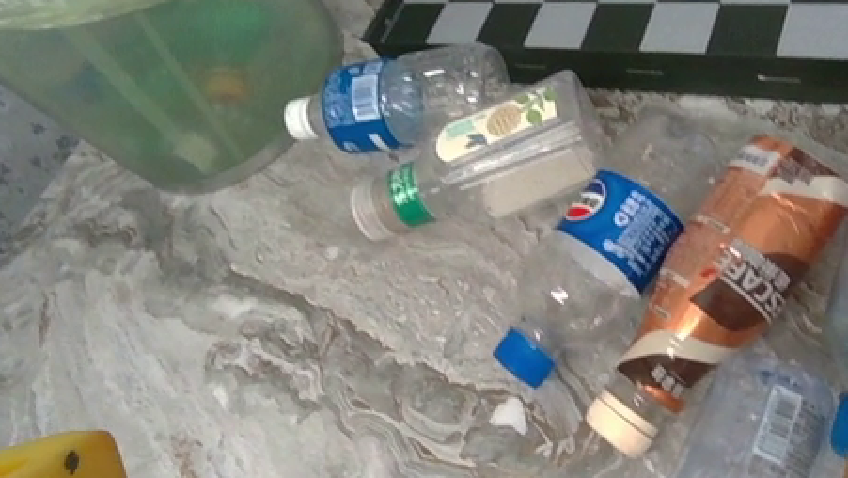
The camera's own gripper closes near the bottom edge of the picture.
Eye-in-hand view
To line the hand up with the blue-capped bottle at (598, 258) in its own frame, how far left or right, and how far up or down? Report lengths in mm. right 60, then down 117
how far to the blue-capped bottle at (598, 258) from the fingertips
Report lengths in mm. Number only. 277
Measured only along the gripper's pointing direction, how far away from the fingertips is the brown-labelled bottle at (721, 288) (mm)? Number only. 211
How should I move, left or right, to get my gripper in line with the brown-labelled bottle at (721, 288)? right
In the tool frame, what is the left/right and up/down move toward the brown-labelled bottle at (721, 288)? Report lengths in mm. right 110, then down 113
